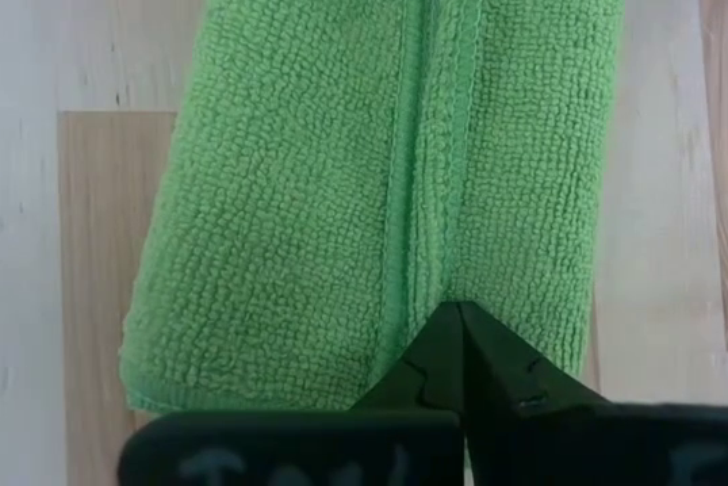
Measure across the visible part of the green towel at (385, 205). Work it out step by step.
Real size ~ 10.5 cm
Edges: (156, 205), (596, 205)
Size in pixels = 596 - 156 = 440 px
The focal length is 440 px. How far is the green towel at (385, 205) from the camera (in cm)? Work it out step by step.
Distance from the camera = focal length * real size / size in pixels = 440 * 10.5 / 440 = 10.5 cm
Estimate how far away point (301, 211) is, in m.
0.10
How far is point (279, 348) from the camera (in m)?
0.10
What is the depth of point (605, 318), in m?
0.13
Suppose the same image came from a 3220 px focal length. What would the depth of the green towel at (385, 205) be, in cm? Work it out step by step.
Distance from the camera = focal length * real size / size in pixels = 3220 * 10.5 / 440 = 76.8 cm
